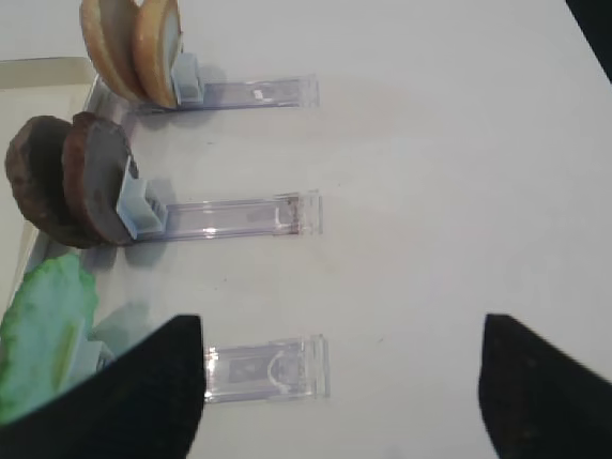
the lettuce seen at <47, 332> approach depth from the gripper tips = 11 cm
the lettuce seen at <47, 332> L/R of the gripper = left
